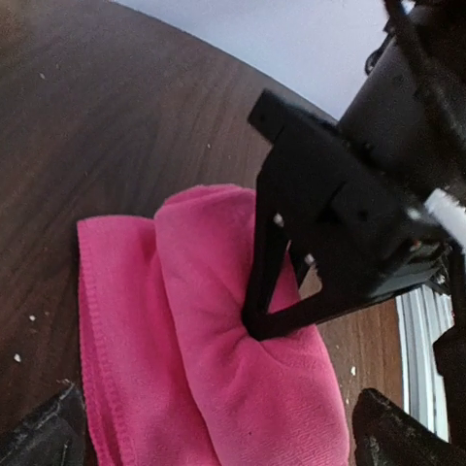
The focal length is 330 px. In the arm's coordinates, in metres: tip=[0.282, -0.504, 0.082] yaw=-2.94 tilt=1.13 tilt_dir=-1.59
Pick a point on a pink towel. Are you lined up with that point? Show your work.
Pink towel: pixel (183, 390)
Where the gripper would land, going straight down: (170, 424)
Offset right in the picture ≈ 0.004 m
Offset up in the picture ≈ 0.016 m
Picture right, in the arm's axes = (cos(yaw), sin(yaw)) = (cos(-2.94), sin(-2.94)) = (-0.980, -0.200)
Picture up, in the arm's axes = (-sin(yaw), cos(yaw)) = (0.200, -0.980)
Move = offset right × picture right + offset up × picture up = 0.004 × (-0.980, -0.200) + 0.016 × (0.200, -0.980) = (-0.001, -0.016) m
New position = tip + move = (0.282, -0.504) + (-0.001, -0.016) = (0.281, -0.520) m
Length of the move = √((-0.001)² + (-0.016)²) = 0.016 m
Lined up (within 0.02 m)? 0.016 < 0.02, so yes
